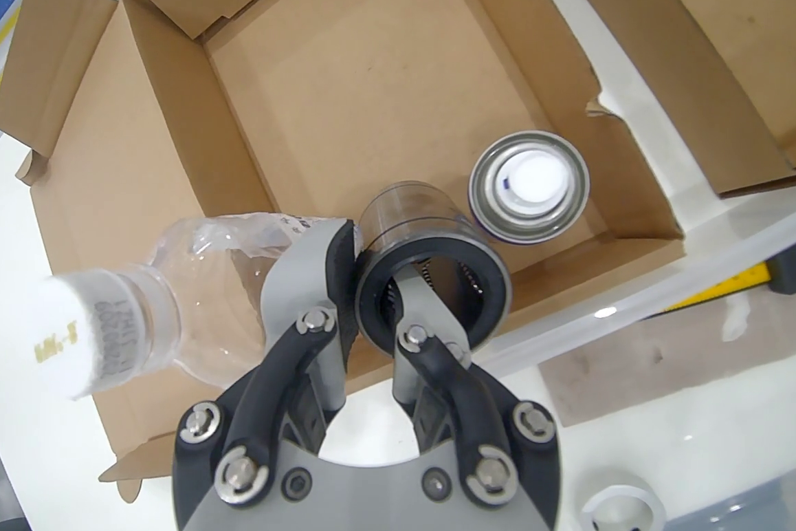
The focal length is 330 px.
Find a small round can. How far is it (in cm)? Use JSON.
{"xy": [530, 181], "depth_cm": 10.6}
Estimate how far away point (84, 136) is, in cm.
27.3
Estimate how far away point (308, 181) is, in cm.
25.3
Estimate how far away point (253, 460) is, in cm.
6.2
